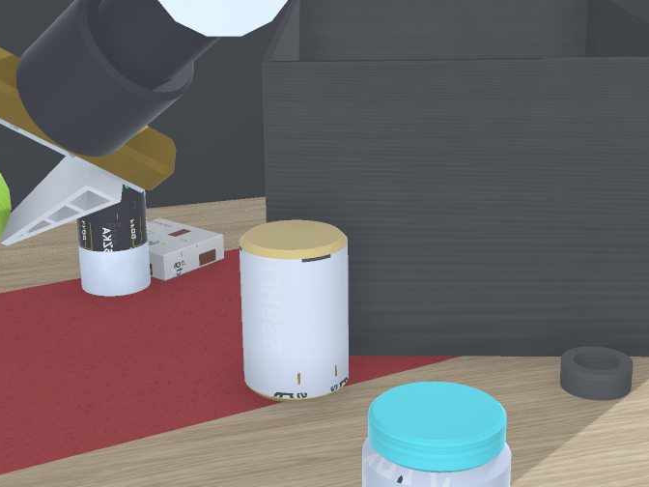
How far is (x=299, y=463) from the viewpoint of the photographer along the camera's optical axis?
2.350 ft

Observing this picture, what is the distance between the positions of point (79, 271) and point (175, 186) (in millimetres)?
415

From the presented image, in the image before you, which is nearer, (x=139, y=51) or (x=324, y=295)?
(x=139, y=51)

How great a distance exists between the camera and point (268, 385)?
0.79m

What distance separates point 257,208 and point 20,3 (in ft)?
1.25

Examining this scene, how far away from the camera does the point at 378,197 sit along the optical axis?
32.59 inches

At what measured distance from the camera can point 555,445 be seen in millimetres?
734

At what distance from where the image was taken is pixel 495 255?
2.752 ft

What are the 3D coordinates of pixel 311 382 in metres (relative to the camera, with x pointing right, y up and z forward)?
(-0.009, -0.094, 0.788)

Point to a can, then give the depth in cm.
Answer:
[295,309], 76.9 cm

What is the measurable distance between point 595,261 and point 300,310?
223mm

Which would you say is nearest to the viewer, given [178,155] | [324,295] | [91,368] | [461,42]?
[324,295]

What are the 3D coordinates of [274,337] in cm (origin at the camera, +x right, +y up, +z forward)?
(-3.3, -6.3, 77.8)

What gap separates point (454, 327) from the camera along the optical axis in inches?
33.76

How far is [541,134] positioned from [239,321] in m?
0.29

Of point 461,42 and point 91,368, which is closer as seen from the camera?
point 91,368

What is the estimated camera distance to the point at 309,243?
0.77 meters

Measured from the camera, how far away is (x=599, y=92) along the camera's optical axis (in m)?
0.80

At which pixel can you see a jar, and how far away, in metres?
(436, 438), 0.471 metres
